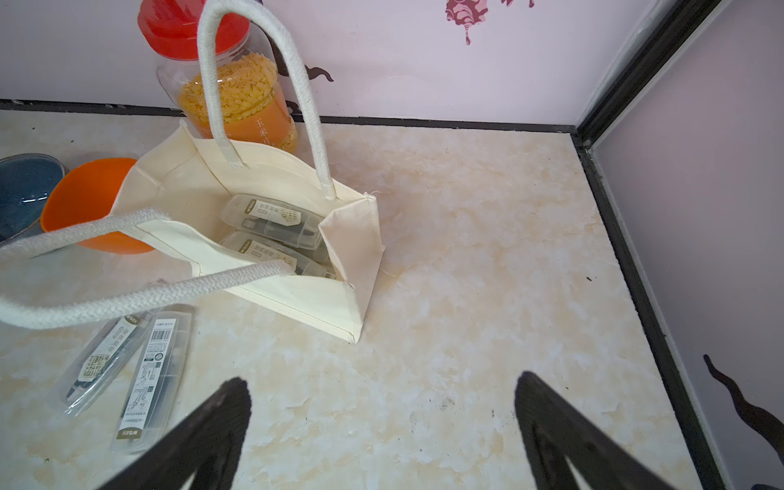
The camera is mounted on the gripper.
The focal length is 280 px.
**Question:** What is the projected distance from the fingertips to the canvas bag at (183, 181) along the approach direction?
**Answer:** 23.4 cm.

**Question:** What is the projected distance from the fingertips to the red-lidded jar along the approach direction?
**Answer:** 32.6 cm.

**Question:** What is the projected distance from the fingertips to the handle at (273, 27) along the approach direction?
**Answer:** 14.5 cm.

**Question:** Estimate the sideways and vertical offset of the canvas bag from the gripper's line of sight.
**Answer:** 22.3 cm to the left, 0.3 cm up.

**Question:** Alignment to the handle at (273, 27), two components please: lateral and vertical.
**Answer:** 7.0 cm to the left, 12.0 cm up.

**Question:** How far should the hand move laterally to line up with the red-lidded jar?
**Answer:** 16.9 cm to the left.

